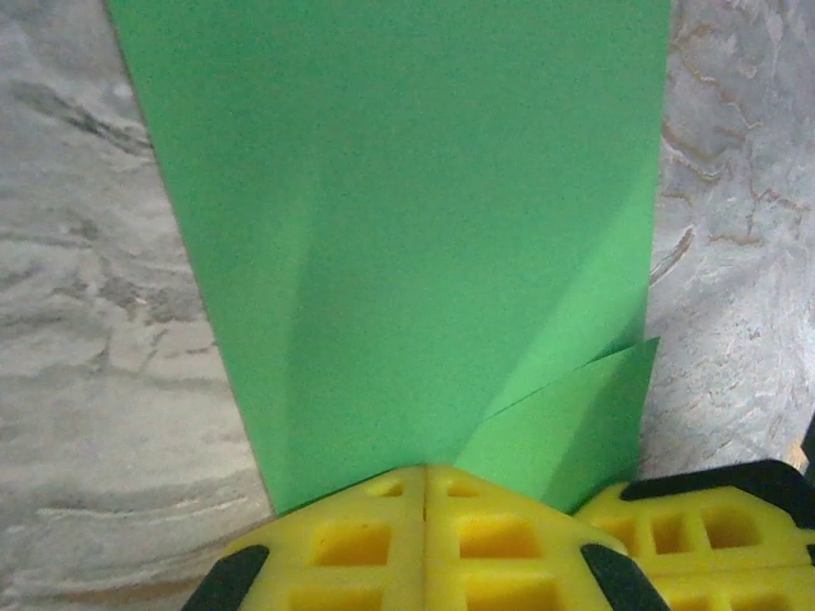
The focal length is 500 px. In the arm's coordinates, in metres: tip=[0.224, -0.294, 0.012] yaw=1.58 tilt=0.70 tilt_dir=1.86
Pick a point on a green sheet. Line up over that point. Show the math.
Green sheet: at (411, 183)
Going straight down, the gripper lands at: (416, 491)
Error right in the picture ≈ -0.001 m
Error up in the picture ≈ 0.056 m
Picture right, in the arm's axes = (cos(yaw), sin(yaw)) = (cos(1.58), sin(1.58)) = (-0.009, 1.000)
Picture up, in the arm's axes = (-sin(yaw), cos(yaw)) = (-1.000, -0.009)
Move = error right * picture right + error up * picture up = -0.001 * (-0.009, 1.000) + 0.056 * (-1.000, -0.009) = (-0.056, -0.002) m
Goal = tip + move = (0.224, -0.294) + (-0.056, -0.002) = (0.168, -0.296) m
Length of the move = sqrt((-0.056)^2 + (-0.002)^2) = 0.056 m
Already lined up (within 0.02 m)? 0.056 >= 0.02, so no
